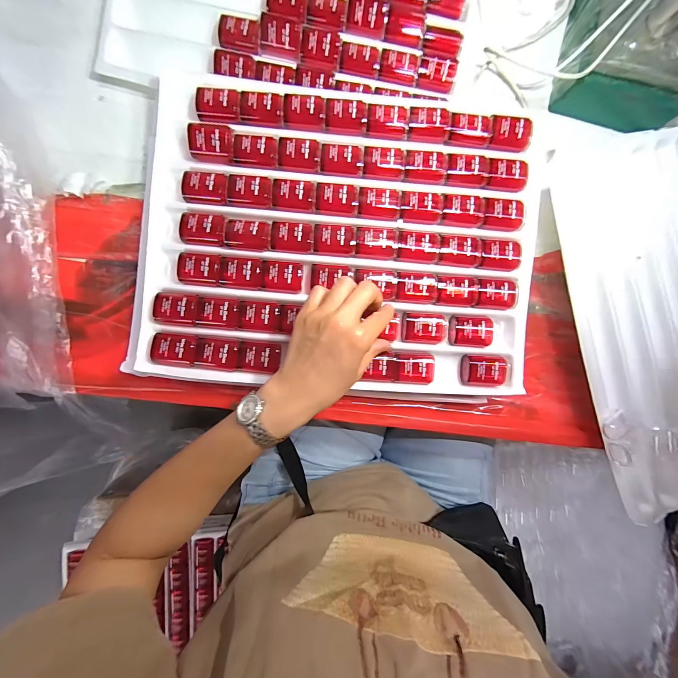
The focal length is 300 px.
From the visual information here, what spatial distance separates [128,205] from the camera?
333 millimetres

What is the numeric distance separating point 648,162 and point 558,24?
20.6 cm

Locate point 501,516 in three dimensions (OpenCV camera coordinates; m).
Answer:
(0.311, 0.339, 0.573)

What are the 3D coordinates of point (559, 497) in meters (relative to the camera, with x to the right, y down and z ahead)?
(0.413, 0.296, 0.561)

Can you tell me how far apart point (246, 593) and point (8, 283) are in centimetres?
36.8

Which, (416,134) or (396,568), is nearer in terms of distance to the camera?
(396,568)

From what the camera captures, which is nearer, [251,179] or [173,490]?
[173,490]

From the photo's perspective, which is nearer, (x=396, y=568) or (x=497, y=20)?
(x=396, y=568)

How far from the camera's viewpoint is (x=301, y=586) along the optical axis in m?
0.230

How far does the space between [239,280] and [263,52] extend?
25.3cm

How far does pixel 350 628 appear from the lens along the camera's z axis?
192 millimetres

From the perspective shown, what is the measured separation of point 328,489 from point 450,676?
0.605 ft

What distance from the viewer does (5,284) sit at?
300 mm

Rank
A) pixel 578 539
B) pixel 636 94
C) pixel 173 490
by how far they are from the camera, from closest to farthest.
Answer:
1. pixel 173 490
2. pixel 636 94
3. pixel 578 539

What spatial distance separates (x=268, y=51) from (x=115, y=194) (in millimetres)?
227

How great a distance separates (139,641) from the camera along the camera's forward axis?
206 mm

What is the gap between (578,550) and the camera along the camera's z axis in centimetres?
54.8

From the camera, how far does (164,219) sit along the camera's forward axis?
0.984ft

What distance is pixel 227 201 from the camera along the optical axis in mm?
297

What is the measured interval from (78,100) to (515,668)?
630mm

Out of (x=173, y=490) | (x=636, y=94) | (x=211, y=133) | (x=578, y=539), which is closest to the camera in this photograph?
(x=173, y=490)

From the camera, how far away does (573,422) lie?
0.352 meters

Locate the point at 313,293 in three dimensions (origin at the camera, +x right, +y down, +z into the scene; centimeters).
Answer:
(-2.4, -4.1, 27.3)
